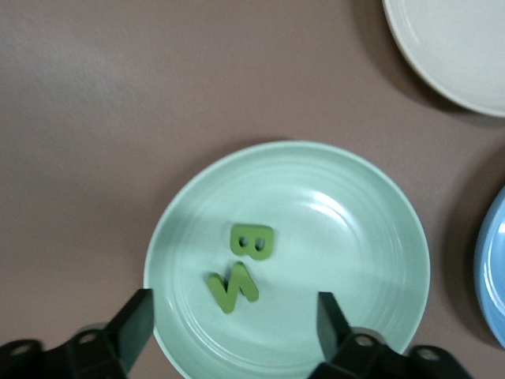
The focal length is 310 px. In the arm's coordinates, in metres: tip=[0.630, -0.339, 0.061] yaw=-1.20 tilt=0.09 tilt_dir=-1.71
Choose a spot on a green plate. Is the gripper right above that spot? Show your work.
Green plate: pixel (349, 237)
Where the gripper would land: (234, 270)
Offset right in the image: about 0.086 m
Offset up in the image: about 0.019 m
Image right, in the arm's axes = (cos(yaw), sin(yaw)) = (cos(-1.20), sin(-1.20)) = (0.362, -0.932)
Image up, in the arm's axes = (-sin(yaw), cos(yaw)) = (0.932, 0.362)
Move = offset right * image right + offset up * image up = 0.086 * (0.362, -0.932) + 0.019 * (0.932, 0.362) = (0.049, -0.073) m
Target = tip + move = (0.630, -0.339) + (0.049, -0.073) = (0.679, -0.412) m
Distance to move = sqrt(0.049^2 + (-0.073)^2) = 0.088 m
Lined up (within 0.02 m)? 0.088 >= 0.02, so no
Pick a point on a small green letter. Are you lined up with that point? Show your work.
Small green letter: pixel (249, 240)
Where the gripper would land: (234, 270)
Offset right in the image: about 0.011 m
Offset up in the image: about 0.021 m
Image right, in the arm's axes = (cos(yaw), sin(yaw)) = (cos(-1.20), sin(-1.20)) = (0.362, -0.932)
Image up, in the arm's axes = (-sin(yaw), cos(yaw)) = (0.932, 0.362)
Move = offset right * image right + offset up * image up = 0.011 * (0.362, -0.932) + 0.021 * (0.932, 0.362) = (0.024, -0.003) m
Target = tip + move = (0.630, -0.339) + (0.024, -0.003) = (0.654, -0.342) m
Distance to move = sqrt(0.024^2 + (-0.003)^2) = 0.024 m
Lined up (within 0.02 m)? 0.024 >= 0.02, so no
